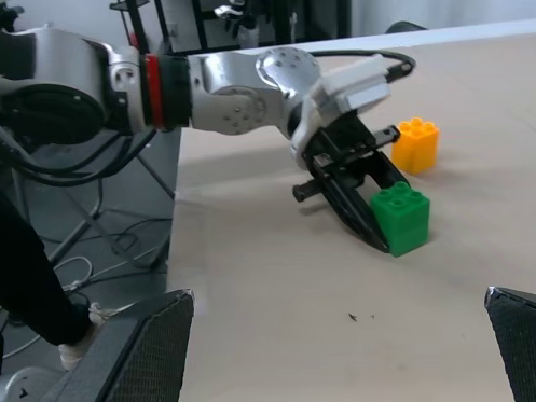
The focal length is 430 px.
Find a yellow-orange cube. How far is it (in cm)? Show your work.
Position in the image: (414, 143)
Edges: (411, 175), (419, 117)
Size in the image = sqrt((419 - 411)^2 + (175 - 117)^2) = 59 px
True size ≈ 5.3 cm
Depth = focal length * true size / size in the image = 430 * 5.3 / 59 = 38.6 cm
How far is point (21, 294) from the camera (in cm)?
96.2
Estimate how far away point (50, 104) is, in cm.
29.5
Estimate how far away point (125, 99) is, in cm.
32.4
